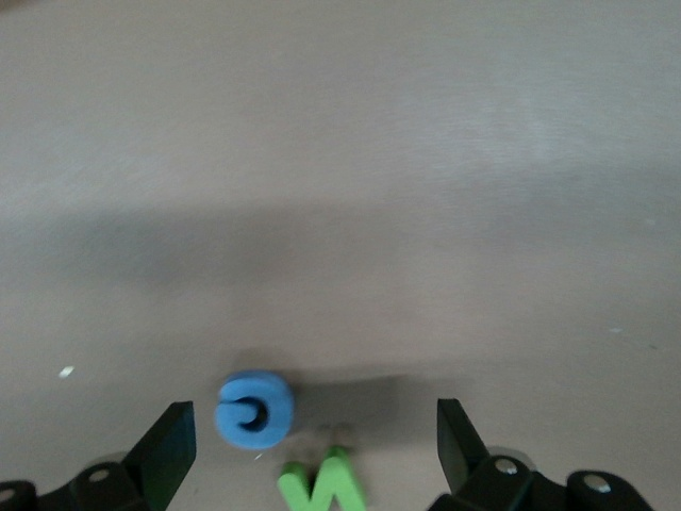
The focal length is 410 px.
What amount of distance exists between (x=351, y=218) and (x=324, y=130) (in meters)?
0.04

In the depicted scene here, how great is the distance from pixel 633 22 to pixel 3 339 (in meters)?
0.28

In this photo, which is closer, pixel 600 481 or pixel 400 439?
pixel 600 481

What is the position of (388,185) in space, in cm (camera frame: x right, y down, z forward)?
(1.8, -2.8, 16.0)

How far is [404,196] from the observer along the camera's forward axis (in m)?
0.16

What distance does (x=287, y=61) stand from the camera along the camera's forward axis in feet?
0.50

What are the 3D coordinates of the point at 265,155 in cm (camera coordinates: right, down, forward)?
(-3.0, -3.9, 15.8)

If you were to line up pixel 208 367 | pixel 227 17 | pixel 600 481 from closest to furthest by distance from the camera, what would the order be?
pixel 600 481 → pixel 227 17 → pixel 208 367

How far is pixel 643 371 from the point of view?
0.17m

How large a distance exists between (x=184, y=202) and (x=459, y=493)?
13.5 centimetres

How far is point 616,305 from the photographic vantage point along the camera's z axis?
166 mm

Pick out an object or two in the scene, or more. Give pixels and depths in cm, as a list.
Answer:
- blue letter (254, 408): 16.6 cm
- green letter (325, 484): 17.1 cm

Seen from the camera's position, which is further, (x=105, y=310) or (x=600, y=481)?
(x=105, y=310)

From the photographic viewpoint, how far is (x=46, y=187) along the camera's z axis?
16.1 cm

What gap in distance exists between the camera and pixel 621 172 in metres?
0.16

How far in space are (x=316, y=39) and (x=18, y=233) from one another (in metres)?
0.14

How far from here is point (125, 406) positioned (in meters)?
0.17

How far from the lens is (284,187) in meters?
0.16
